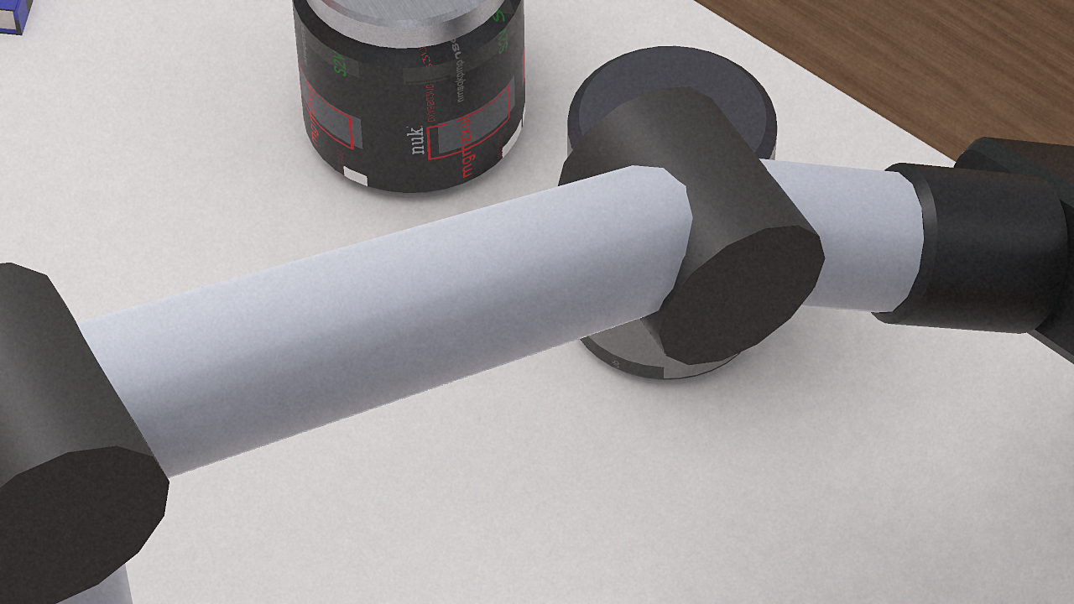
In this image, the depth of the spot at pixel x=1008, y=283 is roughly 39.6 inches.
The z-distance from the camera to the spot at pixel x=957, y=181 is 39.6 inches.
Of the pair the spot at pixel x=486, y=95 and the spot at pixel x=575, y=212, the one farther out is the spot at pixel x=486, y=95.
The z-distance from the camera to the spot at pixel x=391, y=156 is 48.2 inches.
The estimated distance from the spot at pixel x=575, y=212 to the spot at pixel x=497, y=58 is 11.3 inches.
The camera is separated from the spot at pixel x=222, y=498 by 45.7 inches.
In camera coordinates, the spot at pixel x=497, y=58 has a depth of 47.4 inches.
